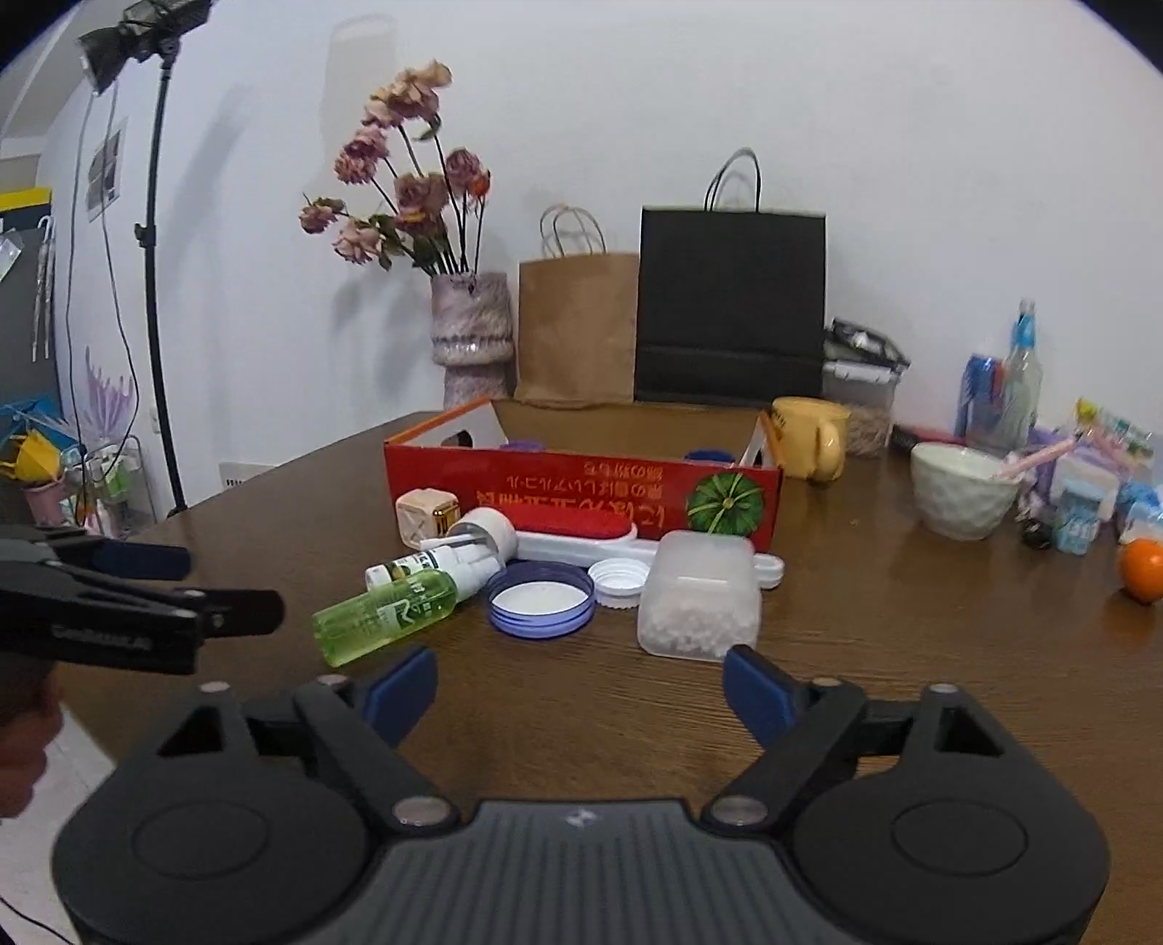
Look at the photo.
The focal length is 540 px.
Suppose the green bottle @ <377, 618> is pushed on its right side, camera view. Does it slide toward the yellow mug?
No
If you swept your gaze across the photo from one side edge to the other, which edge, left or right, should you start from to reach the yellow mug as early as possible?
Right
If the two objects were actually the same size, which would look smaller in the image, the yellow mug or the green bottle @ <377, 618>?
The yellow mug
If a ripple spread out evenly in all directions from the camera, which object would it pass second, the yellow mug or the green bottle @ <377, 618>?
The yellow mug
